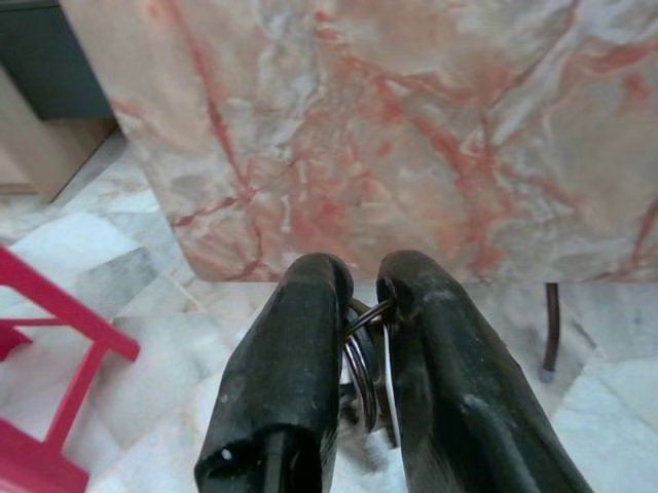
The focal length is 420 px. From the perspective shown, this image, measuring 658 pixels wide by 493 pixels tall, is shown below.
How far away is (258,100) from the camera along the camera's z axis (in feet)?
1.61

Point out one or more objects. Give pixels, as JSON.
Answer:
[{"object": "key ring", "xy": [368, 355]}]

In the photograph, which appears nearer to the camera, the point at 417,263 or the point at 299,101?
the point at 417,263

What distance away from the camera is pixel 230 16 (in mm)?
429

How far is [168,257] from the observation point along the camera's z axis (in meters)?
1.08

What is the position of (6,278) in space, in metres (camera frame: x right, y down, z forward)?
(-0.517, 0.061, 0.654)

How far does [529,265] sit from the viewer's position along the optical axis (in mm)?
636

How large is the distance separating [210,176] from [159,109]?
0.351 ft

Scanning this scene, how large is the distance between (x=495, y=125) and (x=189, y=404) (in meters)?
0.74

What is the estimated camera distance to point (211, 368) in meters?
0.86

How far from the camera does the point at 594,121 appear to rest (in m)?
0.47

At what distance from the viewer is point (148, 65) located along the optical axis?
474 mm

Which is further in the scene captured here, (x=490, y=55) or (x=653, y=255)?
(x=653, y=255)

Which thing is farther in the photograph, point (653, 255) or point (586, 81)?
point (653, 255)

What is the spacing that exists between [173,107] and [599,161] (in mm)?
530

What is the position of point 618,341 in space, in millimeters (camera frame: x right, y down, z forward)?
(575, 201, 821)

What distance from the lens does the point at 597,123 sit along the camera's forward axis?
474 millimetres

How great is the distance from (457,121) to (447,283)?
45.7 centimetres
